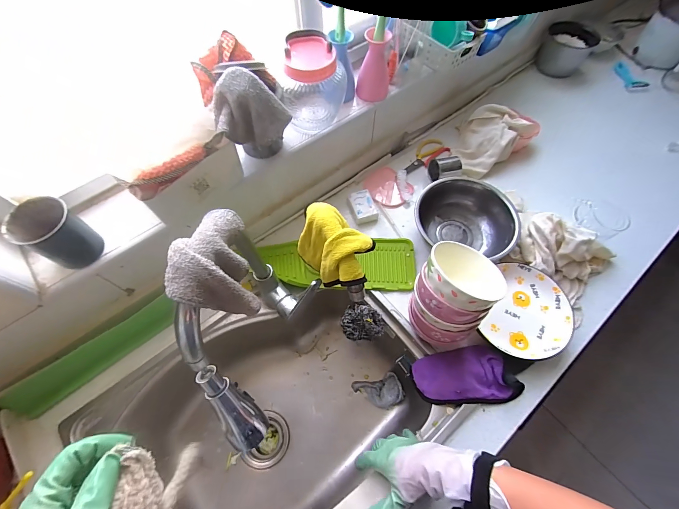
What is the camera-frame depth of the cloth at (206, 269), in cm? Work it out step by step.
Edges: (221, 208), (221, 311)
True size across the view: about 10.9 cm
Size in pixels = 311 - 208 = 103 px
Focal length: about 310 px
Distance from the camera = focal length * true size / size in pixels = 310 * 10.9 / 103 = 32.8 cm
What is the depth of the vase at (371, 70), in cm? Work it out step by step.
Edges: (373, 28), (364, 101)
True size across the view: about 14.9 cm
Size in pixels = sqrt((373 - 364)^2 + (101 - 28)^2) = 74 px
Distance from the camera = focal length * true size / size in pixels = 310 * 14.9 / 74 = 62.4 cm
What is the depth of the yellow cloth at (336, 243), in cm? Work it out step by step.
Edges: (304, 224), (364, 275)
True size across the view: about 11.2 cm
Size in pixels = sqrt((364 - 304)^2 + (275 - 224)^2) = 79 px
Distance from the camera = focal length * true size / size in pixels = 310 * 11.2 / 79 = 43.9 cm
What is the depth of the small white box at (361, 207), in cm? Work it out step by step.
Edges: (357, 191), (368, 222)
True size across the view: about 7.6 cm
Size in pixels = sqrt((368 - 357)^2 + (222 - 191)^2) = 33 px
Distance from the camera = focal length * true size / size in pixels = 310 * 7.6 / 33 = 71.4 cm
